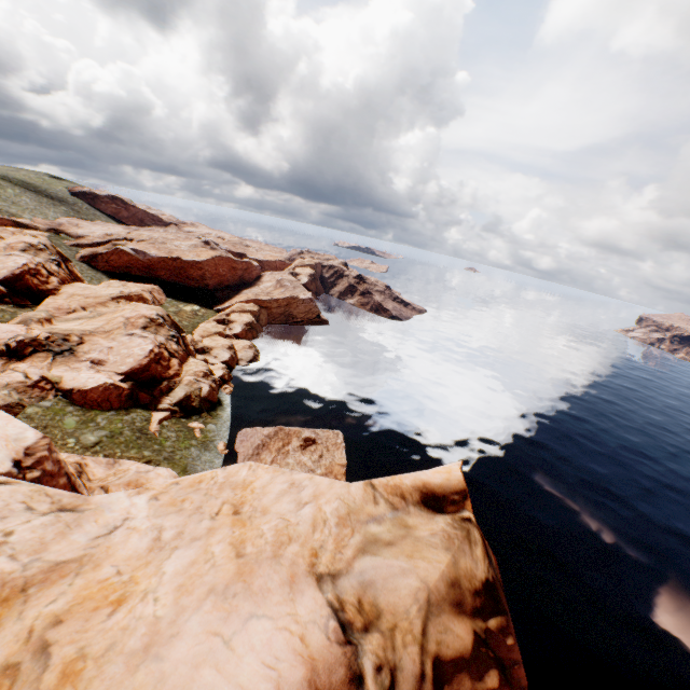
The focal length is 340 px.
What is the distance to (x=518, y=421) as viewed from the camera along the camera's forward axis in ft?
204

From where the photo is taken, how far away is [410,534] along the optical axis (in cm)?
1088

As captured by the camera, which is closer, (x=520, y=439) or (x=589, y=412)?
(x=520, y=439)

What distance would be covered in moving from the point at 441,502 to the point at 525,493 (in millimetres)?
39737

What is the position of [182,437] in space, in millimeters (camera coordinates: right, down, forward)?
(-17945, 10195, 38156)

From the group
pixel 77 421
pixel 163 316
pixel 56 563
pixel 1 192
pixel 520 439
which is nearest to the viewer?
pixel 56 563

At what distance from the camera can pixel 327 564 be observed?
9234 millimetres

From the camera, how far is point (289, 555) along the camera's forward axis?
9.12 m

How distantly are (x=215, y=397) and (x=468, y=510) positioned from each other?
40.3m

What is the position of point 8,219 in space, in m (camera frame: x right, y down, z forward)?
(-62.47, -23.29, 63.97)

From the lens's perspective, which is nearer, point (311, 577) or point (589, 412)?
point (311, 577)

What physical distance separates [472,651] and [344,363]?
198 ft

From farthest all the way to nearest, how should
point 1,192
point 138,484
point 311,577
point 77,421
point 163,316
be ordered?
point 1,192 → point 163,316 → point 77,421 → point 138,484 → point 311,577

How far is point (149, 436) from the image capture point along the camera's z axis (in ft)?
118

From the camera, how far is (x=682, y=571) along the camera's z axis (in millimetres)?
37562

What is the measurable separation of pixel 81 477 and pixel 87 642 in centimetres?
2184

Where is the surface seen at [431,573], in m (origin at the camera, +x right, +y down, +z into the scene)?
(2.50, 6.57, 9.94)

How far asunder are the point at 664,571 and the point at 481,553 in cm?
4300

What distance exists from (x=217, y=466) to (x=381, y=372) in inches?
1533

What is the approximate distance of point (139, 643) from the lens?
6.45 m

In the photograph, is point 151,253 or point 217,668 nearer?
point 217,668

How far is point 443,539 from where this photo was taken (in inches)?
436

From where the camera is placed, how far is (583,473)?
5106 cm
